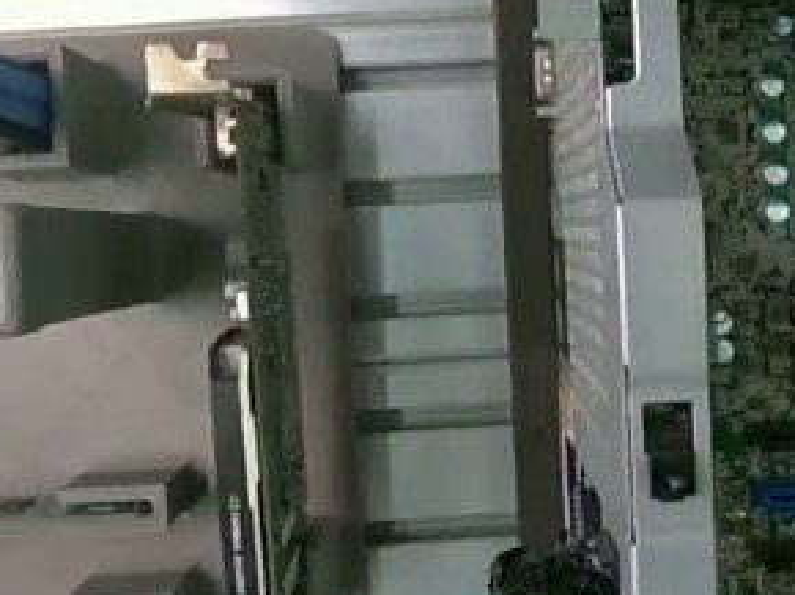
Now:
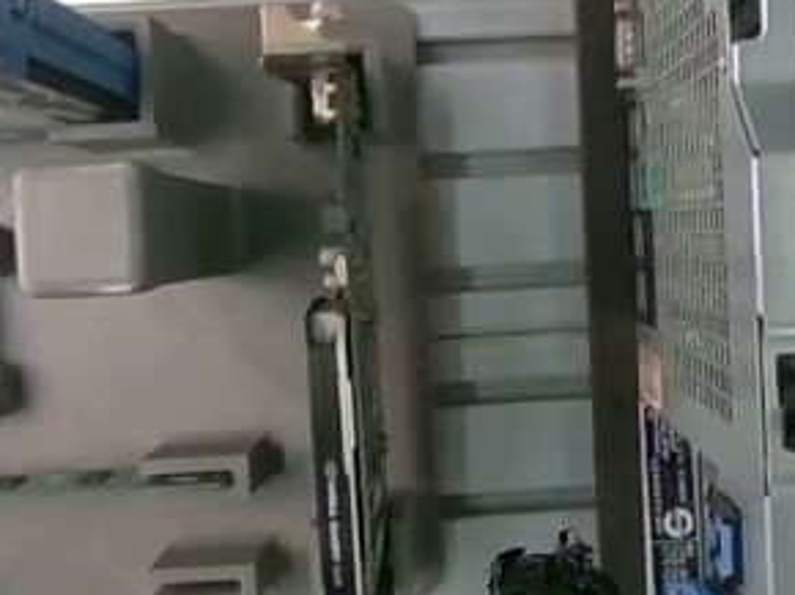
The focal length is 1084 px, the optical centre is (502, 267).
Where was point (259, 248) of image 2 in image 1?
[179, 276]
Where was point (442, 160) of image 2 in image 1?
[366, 187]
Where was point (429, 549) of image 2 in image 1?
[352, 577]
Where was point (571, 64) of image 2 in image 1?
[493, 91]
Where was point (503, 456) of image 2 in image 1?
[427, 483]
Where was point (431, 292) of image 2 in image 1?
[355, 319]
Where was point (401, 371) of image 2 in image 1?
[324, 398]
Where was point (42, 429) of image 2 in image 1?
out of view
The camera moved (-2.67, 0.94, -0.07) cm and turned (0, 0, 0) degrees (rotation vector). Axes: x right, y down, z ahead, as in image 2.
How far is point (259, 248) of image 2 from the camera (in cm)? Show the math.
In image 1: (179, 276)
Lens distortion: small
Corrected for the turn = (179, 276) rotated by (0, 0, 0) degrees = (179, 276)
Disparity in x = 179 - 259 = -80 px
Pixels from centre = 179 - 502 = -323 px
Depth = (focal length * move right - pixels from centre * move ahead) / disparity = (1084 * (-2.67) - (-323) * (-0.07)) / (-80) = (-2894.28 - 22.61) / (-80) = -2916.89 / (-80) = 36.5 cm
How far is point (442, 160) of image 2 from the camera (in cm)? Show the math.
In image 1: (366, 187)
Lens distortion: small
Corrected for the turn = (366, 187) rotated by (0, 0, 0) degrees = (366, 187)
Disparity in x = 366 - 442 = -76 px
Pixels from centre = 366 - 502 = -136 px
Depth = (focal length * move right - pixels from centre * move ahead) / disparity = (1084 * (-2.67) - (-136) * (-0.07)) / (-76) = (-2894.28 - 9.52) / (-76) = -2903.8 / (-76) = 38.2 cm
